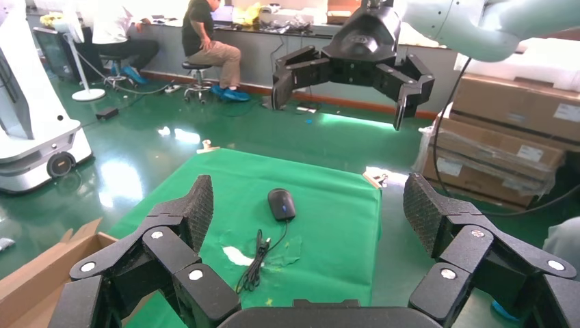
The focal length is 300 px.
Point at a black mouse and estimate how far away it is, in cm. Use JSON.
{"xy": [280, 203], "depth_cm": 73.2}
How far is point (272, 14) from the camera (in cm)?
288.2
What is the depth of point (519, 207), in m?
1.796
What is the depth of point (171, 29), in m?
3.430
